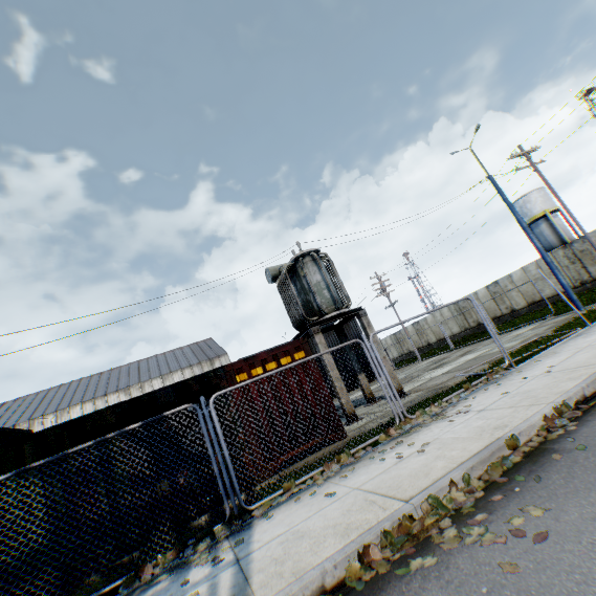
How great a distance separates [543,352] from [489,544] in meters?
8.17

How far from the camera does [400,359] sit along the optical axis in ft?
140

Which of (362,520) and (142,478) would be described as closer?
(362,520)

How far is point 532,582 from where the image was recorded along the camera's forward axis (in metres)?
2.44

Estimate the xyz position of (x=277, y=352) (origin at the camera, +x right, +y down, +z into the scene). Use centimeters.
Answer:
(-60, 156, 973)

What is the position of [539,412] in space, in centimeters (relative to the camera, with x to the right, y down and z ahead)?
(356, 167, 500)

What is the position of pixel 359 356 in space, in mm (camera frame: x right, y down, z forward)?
(5355, 5069, 29281)

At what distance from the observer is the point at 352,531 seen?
3876 mm

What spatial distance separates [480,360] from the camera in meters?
13.1

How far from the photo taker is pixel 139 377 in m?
50.6

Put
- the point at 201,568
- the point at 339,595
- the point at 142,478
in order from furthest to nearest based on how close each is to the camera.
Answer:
the point at 142,478
the point at 201,568
the point at 339,595

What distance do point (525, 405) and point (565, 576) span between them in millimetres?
3703

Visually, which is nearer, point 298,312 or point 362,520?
point 362,520

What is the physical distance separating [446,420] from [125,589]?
5.94 meters

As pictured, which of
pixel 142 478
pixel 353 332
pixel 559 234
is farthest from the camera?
pixel 559 234

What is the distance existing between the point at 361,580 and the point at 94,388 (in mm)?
57003

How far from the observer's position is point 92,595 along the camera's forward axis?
4.93 metres

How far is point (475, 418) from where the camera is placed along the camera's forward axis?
19.9 ft

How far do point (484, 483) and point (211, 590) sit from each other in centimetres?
341

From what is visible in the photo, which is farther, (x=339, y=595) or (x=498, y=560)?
(x=339, y=595)

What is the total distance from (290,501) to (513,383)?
5243mm

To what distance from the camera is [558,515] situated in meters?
3.00

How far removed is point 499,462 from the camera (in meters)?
4.37
